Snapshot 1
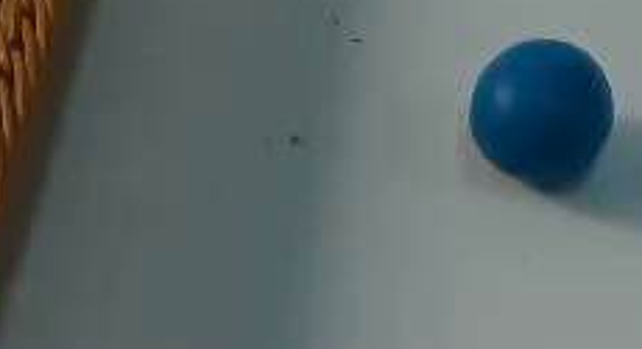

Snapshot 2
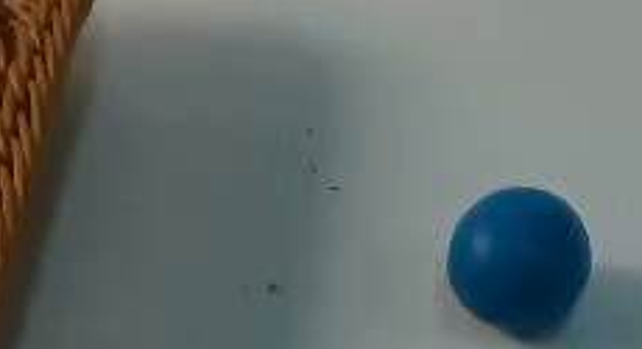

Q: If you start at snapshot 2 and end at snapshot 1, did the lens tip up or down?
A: Down.
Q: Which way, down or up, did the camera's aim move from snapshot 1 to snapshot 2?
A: Up.
